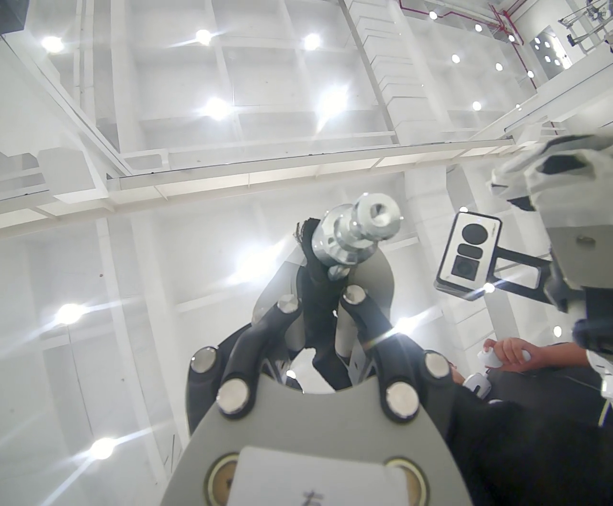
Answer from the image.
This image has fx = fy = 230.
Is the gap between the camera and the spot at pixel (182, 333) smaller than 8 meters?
Yes.
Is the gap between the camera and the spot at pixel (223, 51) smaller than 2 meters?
No.
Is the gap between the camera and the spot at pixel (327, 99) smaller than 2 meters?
No.
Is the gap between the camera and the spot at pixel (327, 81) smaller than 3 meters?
No.
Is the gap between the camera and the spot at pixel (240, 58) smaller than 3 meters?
No.
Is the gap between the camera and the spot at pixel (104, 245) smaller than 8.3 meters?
Yes.
